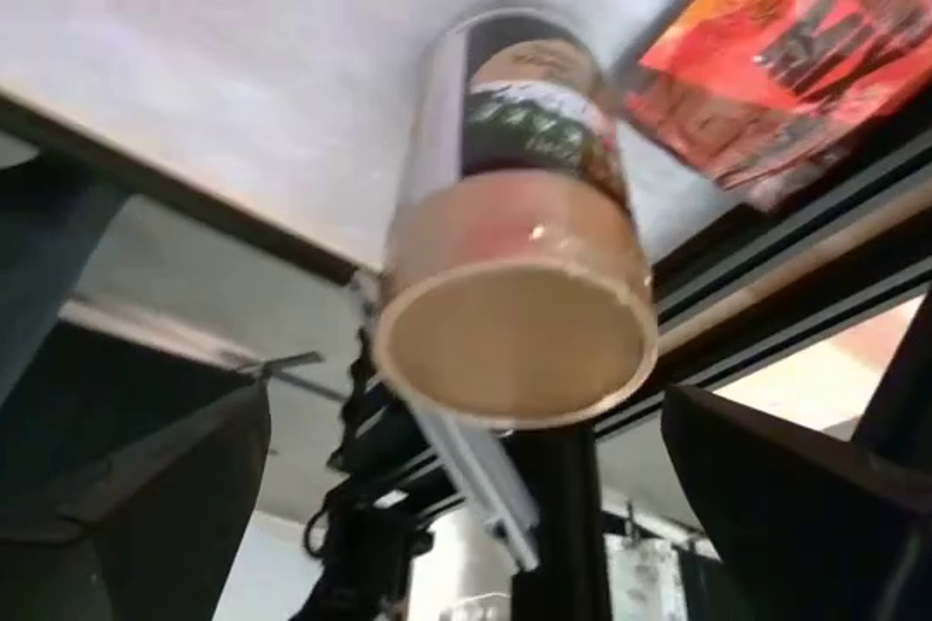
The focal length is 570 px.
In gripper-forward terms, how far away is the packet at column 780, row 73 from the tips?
0.093 m

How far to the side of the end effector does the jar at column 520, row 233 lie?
right by 0.008 m

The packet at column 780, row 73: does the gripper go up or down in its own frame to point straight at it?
up

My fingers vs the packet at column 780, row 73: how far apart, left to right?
right by 0.101 m

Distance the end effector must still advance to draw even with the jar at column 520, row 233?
0.008 m

